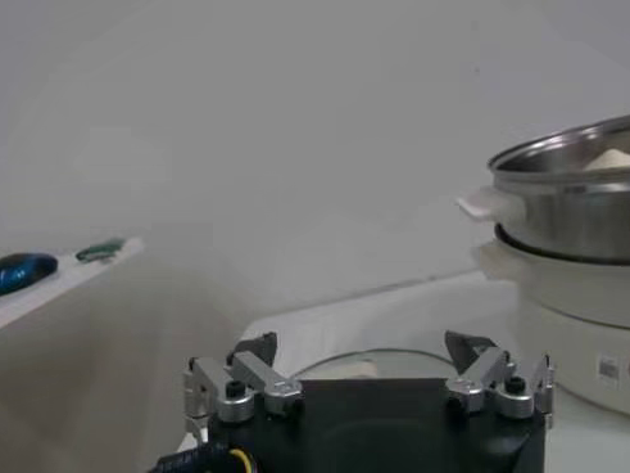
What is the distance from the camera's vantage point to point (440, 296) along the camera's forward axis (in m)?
0.655

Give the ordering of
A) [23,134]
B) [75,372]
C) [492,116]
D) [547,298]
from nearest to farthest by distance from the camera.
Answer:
[547,298]
[492,116]
[23,134]
[75,372]

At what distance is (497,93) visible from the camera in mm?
638

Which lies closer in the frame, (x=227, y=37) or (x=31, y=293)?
(x=31, y=293)

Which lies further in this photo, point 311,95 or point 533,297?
point 311,95

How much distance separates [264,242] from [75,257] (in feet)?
0.932

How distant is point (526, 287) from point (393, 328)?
24.7 centimetres

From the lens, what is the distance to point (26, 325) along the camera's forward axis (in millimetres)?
832

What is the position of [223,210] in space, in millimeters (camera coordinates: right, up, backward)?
(-154, 44, -730)

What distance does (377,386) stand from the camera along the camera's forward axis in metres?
0.171

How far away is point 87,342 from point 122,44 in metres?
0.544

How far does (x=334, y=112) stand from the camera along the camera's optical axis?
0.668 metres

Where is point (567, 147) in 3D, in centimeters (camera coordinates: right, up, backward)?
(30.2, 10.6, -48.3)

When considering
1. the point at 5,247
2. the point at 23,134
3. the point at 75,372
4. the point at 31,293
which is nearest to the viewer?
the point at 31,293

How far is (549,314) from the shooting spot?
0.370 meters

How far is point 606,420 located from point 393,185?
1.455ft

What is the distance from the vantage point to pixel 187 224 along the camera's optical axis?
0.743 metres

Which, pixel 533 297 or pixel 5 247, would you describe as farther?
pixel 5 247

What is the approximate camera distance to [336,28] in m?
0.633

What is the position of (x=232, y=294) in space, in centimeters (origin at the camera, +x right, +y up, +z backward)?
(-14.8, -10.6, -77.7)

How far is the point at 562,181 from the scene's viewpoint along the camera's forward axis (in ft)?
1.009

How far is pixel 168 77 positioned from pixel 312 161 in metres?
0.258

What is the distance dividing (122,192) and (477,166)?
596mm
